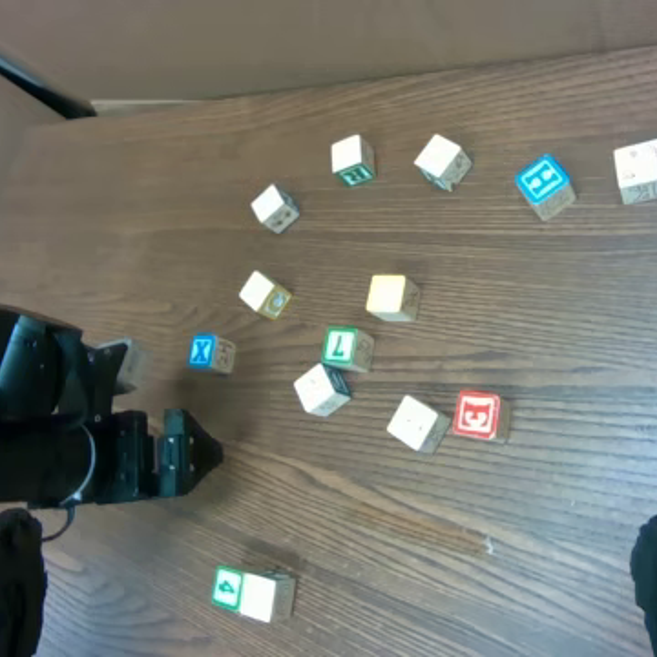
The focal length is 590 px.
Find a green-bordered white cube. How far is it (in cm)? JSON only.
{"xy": [347, 349], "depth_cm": 47.5}
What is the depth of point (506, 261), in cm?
46.0
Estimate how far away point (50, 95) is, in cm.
96.3
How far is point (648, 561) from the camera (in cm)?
9.2
